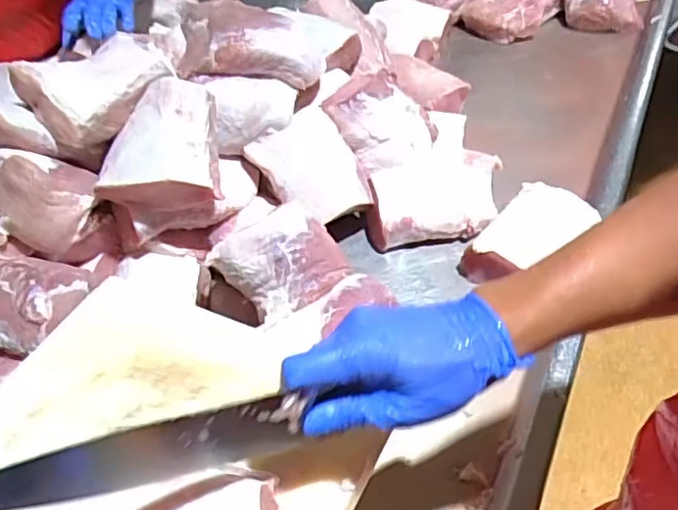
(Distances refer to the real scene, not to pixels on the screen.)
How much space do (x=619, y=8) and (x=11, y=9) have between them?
1.181 m

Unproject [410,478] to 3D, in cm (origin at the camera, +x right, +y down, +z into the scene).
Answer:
(7.0, 21.9, 60.5)

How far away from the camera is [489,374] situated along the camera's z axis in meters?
0.364

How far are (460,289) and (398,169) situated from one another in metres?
0.187

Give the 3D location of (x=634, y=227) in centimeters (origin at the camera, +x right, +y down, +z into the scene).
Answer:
(18.5, -1.7, 38.5)

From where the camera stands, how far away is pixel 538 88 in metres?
1.096

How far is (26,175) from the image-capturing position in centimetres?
67.9

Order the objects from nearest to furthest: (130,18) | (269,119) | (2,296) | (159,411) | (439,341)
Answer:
1. (439,341)
2. (159,411)
3. (2,296)
4. (269,119)
5. (130,18)

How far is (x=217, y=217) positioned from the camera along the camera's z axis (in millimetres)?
787

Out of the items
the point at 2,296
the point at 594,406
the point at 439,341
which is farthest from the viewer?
the point at 594,406

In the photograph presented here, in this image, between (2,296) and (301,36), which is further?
(301,36)

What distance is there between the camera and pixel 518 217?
2.563 feet

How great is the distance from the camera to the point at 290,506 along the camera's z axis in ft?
1.351

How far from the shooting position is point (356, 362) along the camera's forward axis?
1.151 feet

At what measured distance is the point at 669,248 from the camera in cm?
37.5

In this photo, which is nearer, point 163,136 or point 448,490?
point 448,490

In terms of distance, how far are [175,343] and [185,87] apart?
33.9 centimetres

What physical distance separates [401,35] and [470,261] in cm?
68.4

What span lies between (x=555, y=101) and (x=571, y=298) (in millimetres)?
779

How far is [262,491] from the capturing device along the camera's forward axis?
1.213ft

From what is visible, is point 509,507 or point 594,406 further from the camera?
point 594,406

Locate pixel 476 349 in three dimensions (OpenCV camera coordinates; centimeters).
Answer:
(8.1, 5.6, 36.2)

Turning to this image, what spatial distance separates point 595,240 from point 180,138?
48.5 cm
